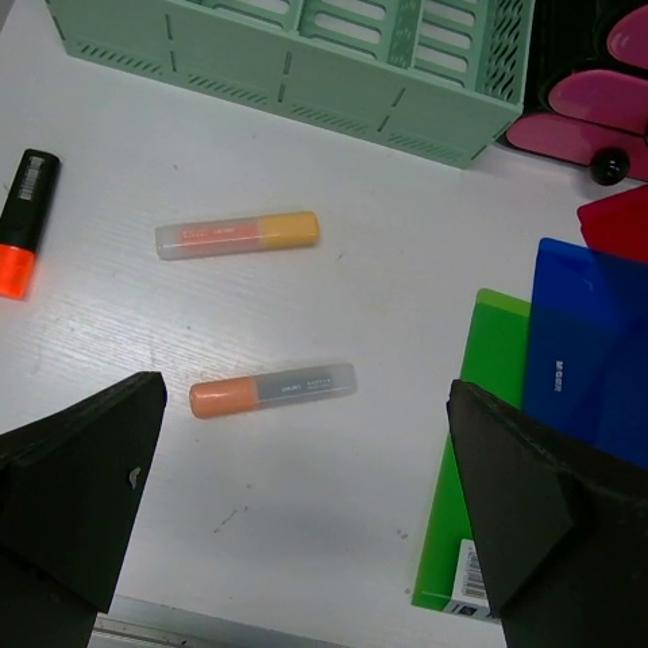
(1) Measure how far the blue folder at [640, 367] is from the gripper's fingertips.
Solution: Approx. 0.400 metres.
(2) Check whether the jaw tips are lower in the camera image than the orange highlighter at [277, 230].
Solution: Yes.
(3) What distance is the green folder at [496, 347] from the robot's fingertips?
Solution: Approx. 0.309 metres.
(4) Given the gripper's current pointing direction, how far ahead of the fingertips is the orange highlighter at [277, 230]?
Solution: Approx. 0.221 metres.
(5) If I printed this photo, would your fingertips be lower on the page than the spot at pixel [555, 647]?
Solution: No.
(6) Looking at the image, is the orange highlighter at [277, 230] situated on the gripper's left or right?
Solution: Left.
